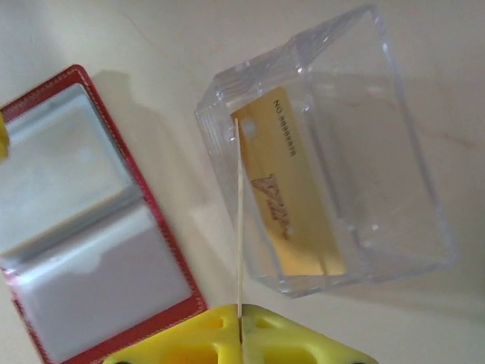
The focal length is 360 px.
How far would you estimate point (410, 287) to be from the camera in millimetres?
195

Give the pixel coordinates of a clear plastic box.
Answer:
[382, 142]

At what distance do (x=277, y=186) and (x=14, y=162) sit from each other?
0.15m

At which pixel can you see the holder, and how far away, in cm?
(85, 225), 19.6 cm

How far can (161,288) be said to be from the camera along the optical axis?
19.5 cm

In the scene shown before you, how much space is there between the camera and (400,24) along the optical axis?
19.2 cm

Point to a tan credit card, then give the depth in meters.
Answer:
(288, 192), 0.160 meters

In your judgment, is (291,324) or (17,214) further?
(17,214)

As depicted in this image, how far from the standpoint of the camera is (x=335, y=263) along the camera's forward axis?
0.16 m

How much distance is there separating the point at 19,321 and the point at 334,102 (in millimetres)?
226

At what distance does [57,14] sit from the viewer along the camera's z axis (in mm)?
202

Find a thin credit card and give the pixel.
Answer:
(238,225)

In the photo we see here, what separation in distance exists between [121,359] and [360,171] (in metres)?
0.16

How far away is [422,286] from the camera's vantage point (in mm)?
195

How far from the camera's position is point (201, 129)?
0.653 feet

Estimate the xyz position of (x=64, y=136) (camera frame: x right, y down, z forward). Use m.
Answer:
(-0.097, -0.025, 0.192)

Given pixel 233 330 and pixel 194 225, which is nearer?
pixel 233 330

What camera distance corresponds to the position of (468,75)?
19.0 centimetres

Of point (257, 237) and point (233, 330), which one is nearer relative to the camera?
point (233, 330)

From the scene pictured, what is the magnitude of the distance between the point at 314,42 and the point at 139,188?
12.4 cm

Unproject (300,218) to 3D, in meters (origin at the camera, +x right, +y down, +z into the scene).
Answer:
(0.026, 0.017, 0.160)
